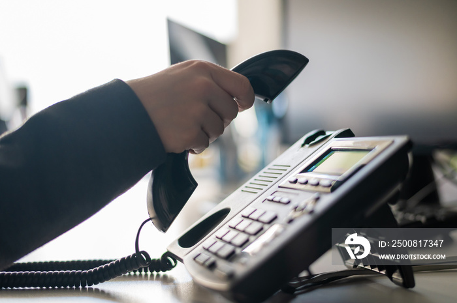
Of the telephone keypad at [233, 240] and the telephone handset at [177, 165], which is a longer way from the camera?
the telephone handset
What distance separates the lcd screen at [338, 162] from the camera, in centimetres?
about 36.4 centimetres
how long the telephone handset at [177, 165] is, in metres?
about 0.204 metres
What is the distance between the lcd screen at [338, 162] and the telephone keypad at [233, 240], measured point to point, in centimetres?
about 10.8 centimetres
